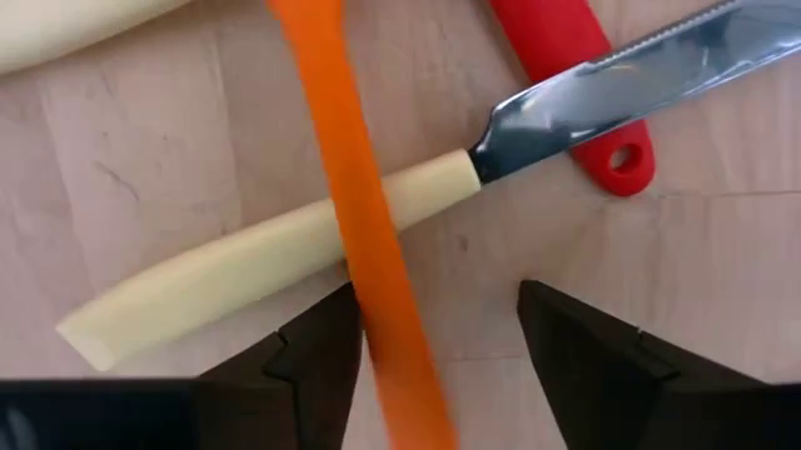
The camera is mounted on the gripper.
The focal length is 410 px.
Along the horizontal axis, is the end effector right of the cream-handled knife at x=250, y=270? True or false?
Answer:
True.
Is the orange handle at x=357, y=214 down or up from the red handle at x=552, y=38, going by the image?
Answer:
Down.
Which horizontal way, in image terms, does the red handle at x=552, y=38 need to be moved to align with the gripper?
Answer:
Left.
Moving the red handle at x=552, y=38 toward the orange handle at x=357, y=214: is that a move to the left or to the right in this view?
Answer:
Left.
